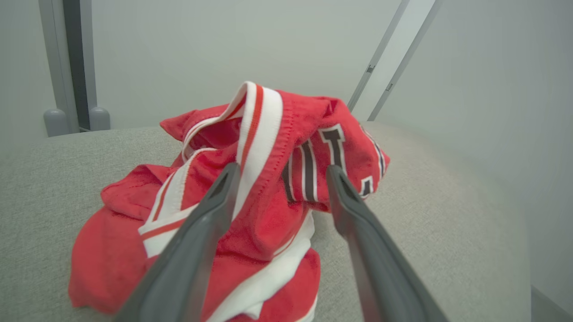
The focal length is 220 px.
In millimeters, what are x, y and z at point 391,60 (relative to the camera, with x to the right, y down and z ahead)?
(519, -483, 1034)

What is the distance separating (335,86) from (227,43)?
1.831ft

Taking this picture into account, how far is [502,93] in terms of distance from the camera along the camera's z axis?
665 millimetres

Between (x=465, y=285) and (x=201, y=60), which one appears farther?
(x=201, y=60)

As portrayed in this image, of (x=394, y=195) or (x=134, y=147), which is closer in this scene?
(x=134, y=147)

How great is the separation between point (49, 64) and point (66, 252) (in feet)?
1.443

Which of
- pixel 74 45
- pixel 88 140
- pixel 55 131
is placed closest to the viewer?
pixel 88 140

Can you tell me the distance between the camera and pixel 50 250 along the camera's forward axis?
0.496 ft

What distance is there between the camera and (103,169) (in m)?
0.226

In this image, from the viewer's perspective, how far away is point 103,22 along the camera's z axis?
1.303 ft

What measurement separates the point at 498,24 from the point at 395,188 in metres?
0.783

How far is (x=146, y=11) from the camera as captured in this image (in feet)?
1.407

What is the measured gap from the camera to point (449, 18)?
809 mm

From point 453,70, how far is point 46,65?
1.202 m

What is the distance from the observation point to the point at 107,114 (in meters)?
0.496

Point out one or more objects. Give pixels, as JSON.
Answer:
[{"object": "clothing", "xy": [269, 215]}]

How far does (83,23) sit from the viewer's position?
0.380 metres

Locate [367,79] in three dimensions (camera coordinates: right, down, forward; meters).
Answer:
(0.420, -0.409, 1.093)
